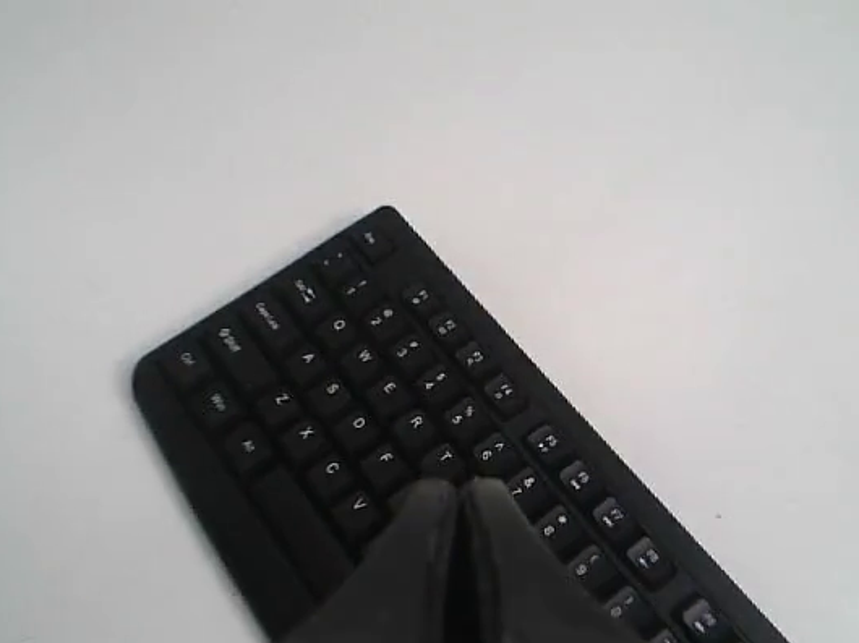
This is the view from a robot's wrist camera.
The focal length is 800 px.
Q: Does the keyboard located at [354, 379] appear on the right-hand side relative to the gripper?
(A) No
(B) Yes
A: (A) No
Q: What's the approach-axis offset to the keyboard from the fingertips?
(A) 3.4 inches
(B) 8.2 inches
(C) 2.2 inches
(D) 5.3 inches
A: (B) 8.2 inches
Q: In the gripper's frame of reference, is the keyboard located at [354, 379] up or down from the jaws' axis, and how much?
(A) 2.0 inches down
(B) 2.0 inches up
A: (A) 2.0 inches down
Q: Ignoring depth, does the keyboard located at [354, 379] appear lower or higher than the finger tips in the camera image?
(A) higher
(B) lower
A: (A) higher
